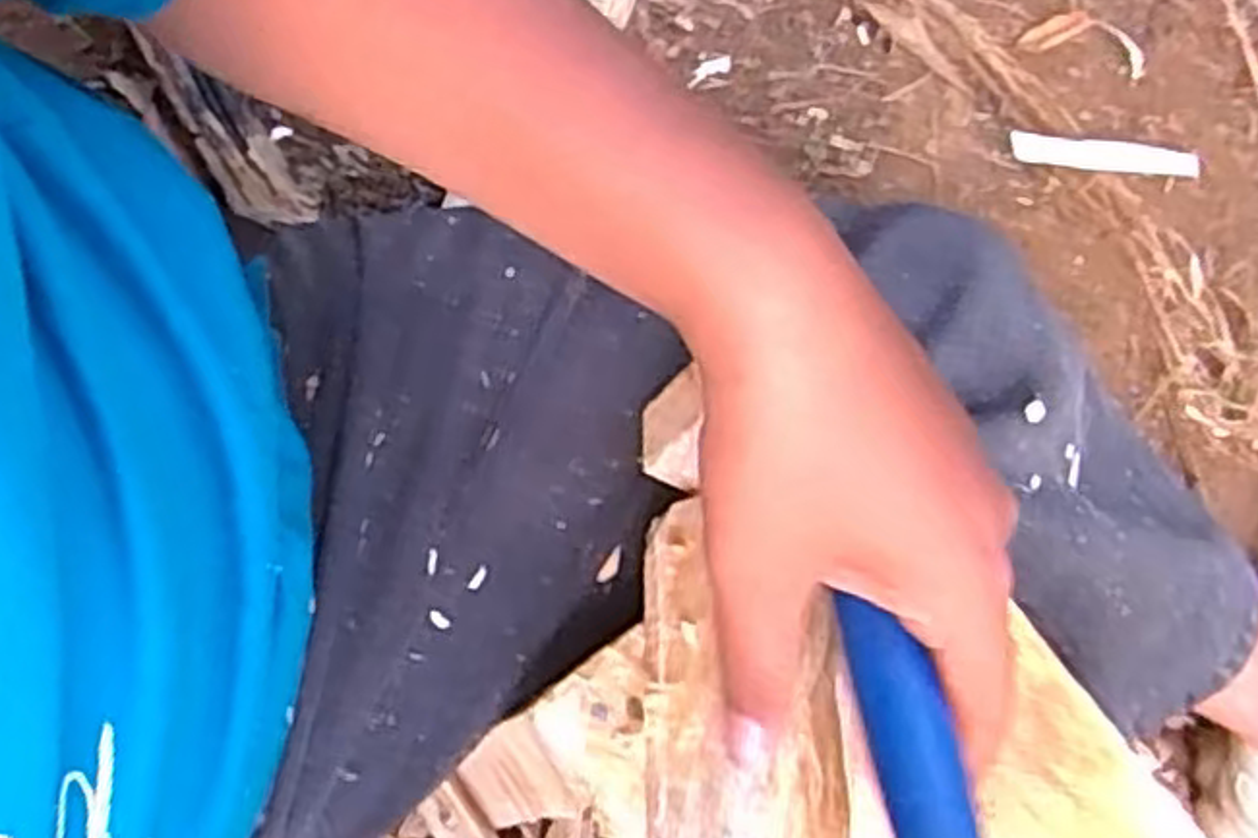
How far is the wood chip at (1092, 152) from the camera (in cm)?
83.6
